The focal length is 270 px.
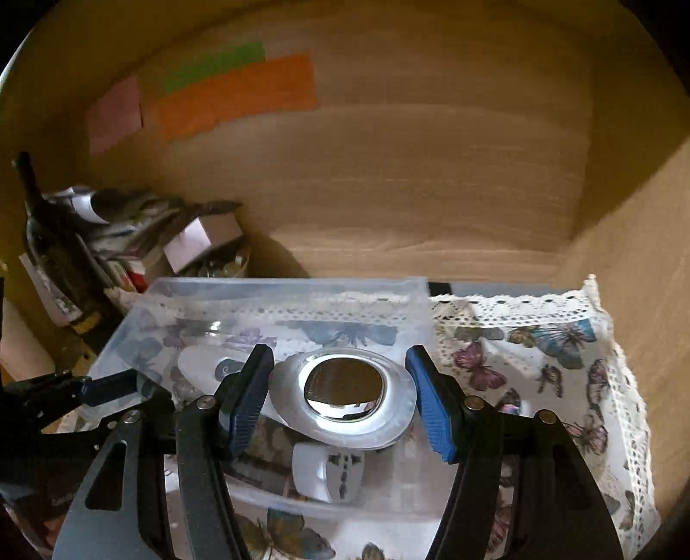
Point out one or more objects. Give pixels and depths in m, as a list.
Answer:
- white plug (328, 474): 0.118 m

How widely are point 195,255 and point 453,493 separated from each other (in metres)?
0.29

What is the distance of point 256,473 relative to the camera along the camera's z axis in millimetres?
151

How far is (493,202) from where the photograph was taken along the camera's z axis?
250 mm

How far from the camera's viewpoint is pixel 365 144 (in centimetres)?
24.0

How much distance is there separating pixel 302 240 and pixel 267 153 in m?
0.11

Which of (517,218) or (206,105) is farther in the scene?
(517,218)

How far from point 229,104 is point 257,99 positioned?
35 millimetres

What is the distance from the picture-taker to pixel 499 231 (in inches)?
10.61

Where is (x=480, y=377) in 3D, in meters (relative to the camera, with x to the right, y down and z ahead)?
(0.122, 0.078, 0.195)

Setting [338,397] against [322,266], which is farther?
[322,266]

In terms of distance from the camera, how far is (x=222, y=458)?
58 mm

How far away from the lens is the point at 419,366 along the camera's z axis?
3.86 inches

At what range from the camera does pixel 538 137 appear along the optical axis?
0.19m

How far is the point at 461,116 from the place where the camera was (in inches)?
7.91

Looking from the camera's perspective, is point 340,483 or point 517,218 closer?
point 340,483

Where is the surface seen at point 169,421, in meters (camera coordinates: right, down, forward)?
(-0.054, 0.044, 0.065)

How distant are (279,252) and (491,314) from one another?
0.26 m
